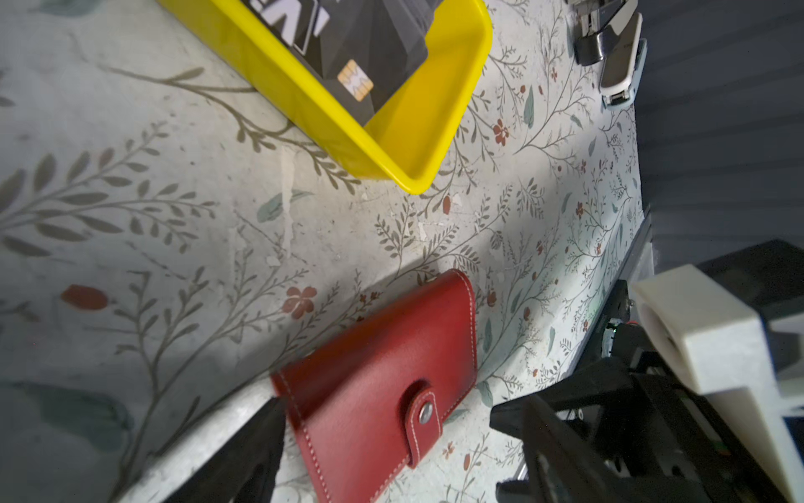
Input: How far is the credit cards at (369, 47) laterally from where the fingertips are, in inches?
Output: left: 0.4
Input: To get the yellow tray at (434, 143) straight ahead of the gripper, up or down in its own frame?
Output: up
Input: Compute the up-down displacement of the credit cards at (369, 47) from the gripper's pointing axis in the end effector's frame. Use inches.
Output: up: 4.0
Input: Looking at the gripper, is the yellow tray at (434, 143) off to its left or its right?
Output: right
